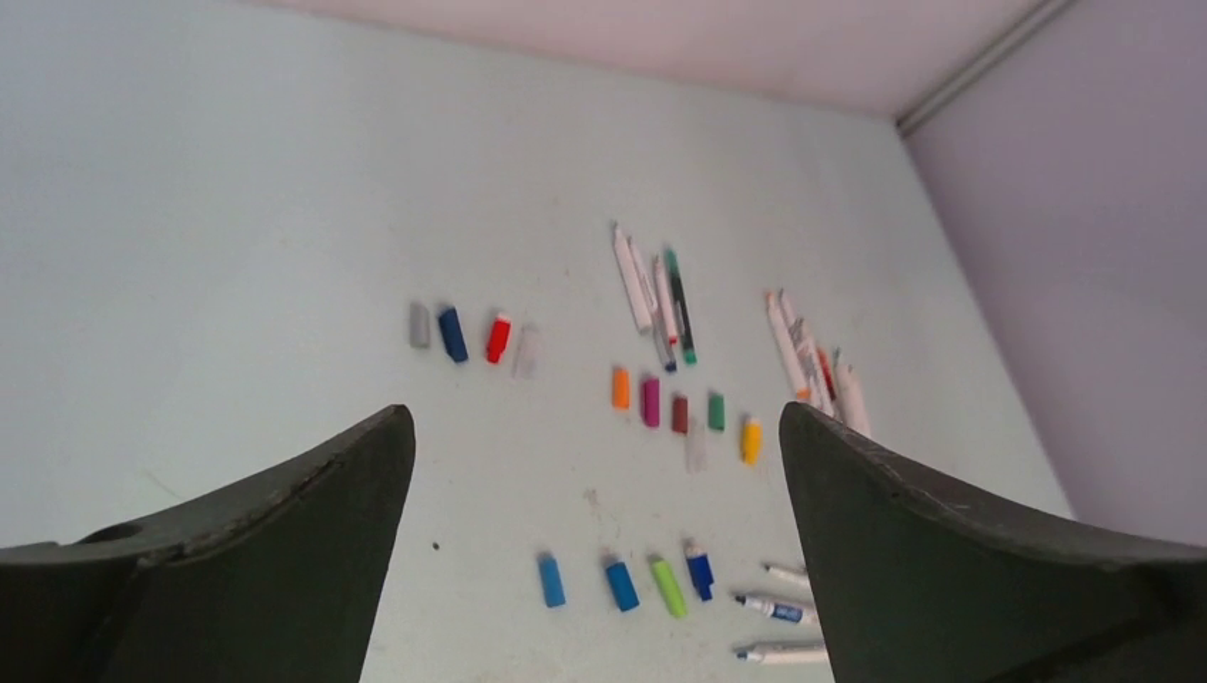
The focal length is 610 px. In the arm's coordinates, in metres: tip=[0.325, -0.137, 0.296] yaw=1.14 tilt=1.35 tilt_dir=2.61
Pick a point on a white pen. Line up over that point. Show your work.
White pen: pixel (642, 316)
Spot straight below the gripper: (414, 551)
Offset right in the image ≈ 0.167 m
Offset up in the image ≈ 0.203 m
Image right, in the arm's axes = (cos(yaw), sin(yaw)) = (cos(1.14), sin(1.14)) = (0.418, 0.909)
Image up, in the arm's axes = (-sin(yaw), cos(yaw)) = (-0.909, 0.418)
Move = offset right × image right + offset up × image up = 0.167 × (0.418, 0.909) + 0.203 × (-0.909, 0.418) = (-0.115, 0.237) m
Target = tip + move = (0.325, -0.137) + (-0.115, 0.237) = (0.210, 0.100) m
Length of the move = √((-0.115)² + 0.237²) = 0.263 m
Lined up already (within 0.02 m)? 0.263 ≥ 0.02, so no
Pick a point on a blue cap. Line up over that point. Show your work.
Blue cap: pixel (618, 572)
Spot straight below the gripper: (414, 551)
Offset right in the image ≈ 0.140 m
Offset up in the image ≈ -0.008 m
Image right, in the arm's axes = (cos(yaw), sin(yaw)) = (cos(1.14), sin(1.14)) = (0.418, 0.909)
Image up, in the arm's axes = (-sin(yaw), cos(yaw)) = (-0.909, 0.418)
Move = offset right × image right + offset up × image up = 0.140 × (0.418, 0.909) + (-0.008) × (-0.909, 0.418) = (0.066, 0.124) m
Target = tip + move = (0.325, -0.137) + (0.066, 0.124) = (0.391, -0.013) m
Length of the move = √(0.066² + 0.124²) = 0.140 m
Lined up already (within 0.02 m)? 0.140 ≥ 0.02, so no
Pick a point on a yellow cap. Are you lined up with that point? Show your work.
Yellow cap: pixel (752, 433)
Spot straight below the gripper: (414, 551)
Offset right in the image ≈ 0.272 m
Offset up in the image ≈ 0.111 m
Image right, in the arm's axes = (cos(yaw), sin(yaw)) = (cos(1.14), sin(1.14)) = (0.418, 0.909)
Image up, in the arm's axes = (-sin(yaw), cos(yaw)) = (-0.909, 0.418)
Move = offset right × image right + offset up × image up = 0.272 × (0.418, 0.909) + 0.111 × (-0.909, 0.418) = (0.013, 0.294) m
Target = tip + move = (0.325, -0.137) + (0.013, 0.294) = (0.338, 0.157) m
Length of the move = √(0.013² + 0.294²) = 0.294 m
Lined up (within 0.02 m)? 0.294 ≥ 0.02, so no
